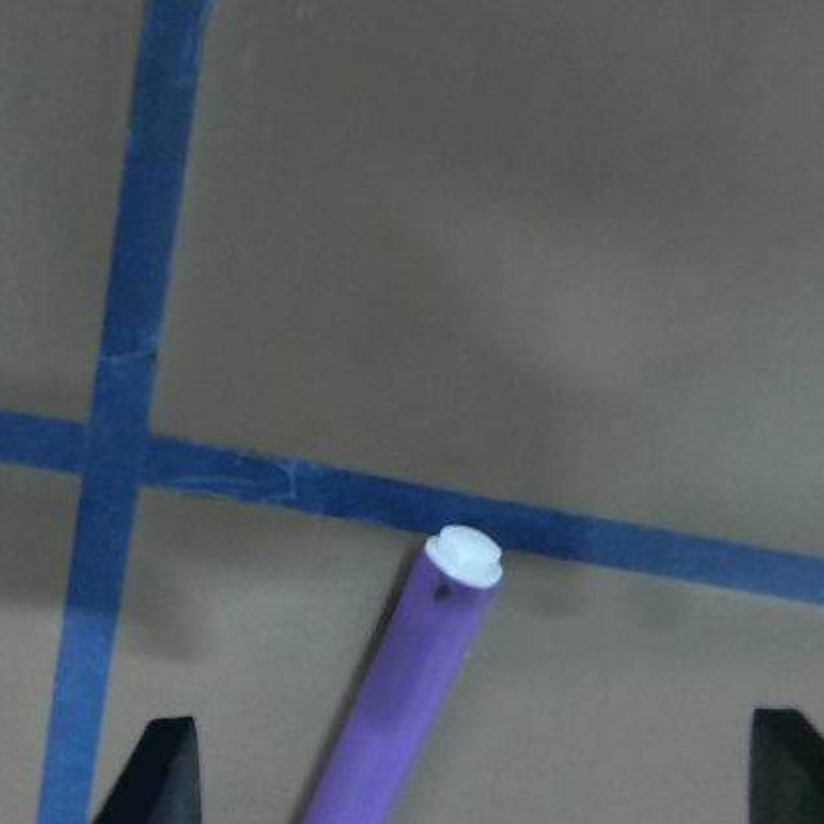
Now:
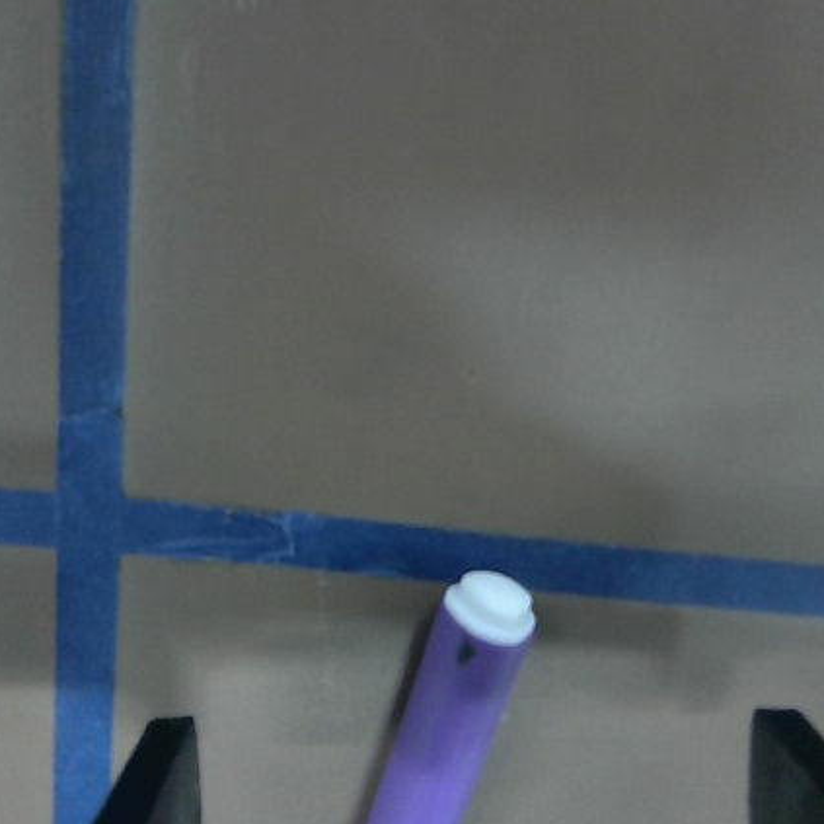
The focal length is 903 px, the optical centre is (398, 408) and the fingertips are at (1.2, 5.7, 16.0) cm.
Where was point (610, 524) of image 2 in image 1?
[574, 494]
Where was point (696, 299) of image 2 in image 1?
[663, 305]
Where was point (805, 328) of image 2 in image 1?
[753, 339]
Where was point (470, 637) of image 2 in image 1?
[446, 581]
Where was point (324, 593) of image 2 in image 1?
[317, 535]
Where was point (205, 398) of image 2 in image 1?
[231, 351]
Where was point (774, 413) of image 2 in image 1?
[721, 411]
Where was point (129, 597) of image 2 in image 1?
[142, 525]
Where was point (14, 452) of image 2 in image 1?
[54, 385]
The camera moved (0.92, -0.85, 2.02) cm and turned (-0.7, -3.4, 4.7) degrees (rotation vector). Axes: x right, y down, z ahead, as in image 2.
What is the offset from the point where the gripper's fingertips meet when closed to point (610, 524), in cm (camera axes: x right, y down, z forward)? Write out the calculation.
In image 1: (574, 494)
Lens distortion: small
With the camera's turn undone = (574, 494) rotated by (0.7, 3.4, -4.7) degrees = (636, 467)
Parallax in y = 467 - 524 = -57 px
Pixels from centre = 467 - 408 = 59 px
Depth = (focal length * move down - pixels from centre * move ahead) / parallax = (903 * (-0.85) - 59 * 2.02) / (-57) = (-767.55 - 119.18) / (-57) = -886.73 / (-57) = 15.6 cm
Right of the camera = (x - centre x) * depth / focal length = (610 - 398) * 15.6 / 903 = 3.7 cm
Down from the camera = (y - centre y) * depth / focal length = (524 - 408) * 15.6 / 903 = 2.0 cm
Offset = (right, down, depth) - fingertips = (3.7, 2.0, 15.6) - (1.2, 5.7, 16.0) = (2.5, -3.7, -0.4) cm
Between the fingers? no
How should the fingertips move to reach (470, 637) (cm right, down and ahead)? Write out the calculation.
In image 1: (446, 581)
Lens distortion: small
With the camera's turn undone = (446, 581) rotated by (0.7, 3.4, -4.7) degrees = (513, 564)
Parallax in y = 564 - 637 = -73 px
Pixels from centre = 564 - 408 = 156 px
Depth = (focal length * move down - pixels from centre * move ahead) / parallax = (903 * (-0.85) - 156 * 2.02) / (-73) = (-767.55 - 315.12) / (-73) = -1082.67 / (-73) = 14.8 cm
Right of the camera = (x - centre x) * depth / focal length = (470 - 398) * 14.8 / 903 = 1.2 cm
Down from the camera = (y - centre y) * depth / focal length = (637 - 408) * 14.8 / 903 = 3.8 cm
Offset = (right, down, depth) - fingertips = (1.2, 3.8, 14.8) - (1.2, 5.7, 16.0) = (0.0, -1.9, -1.2) cm
Between the fingers? no
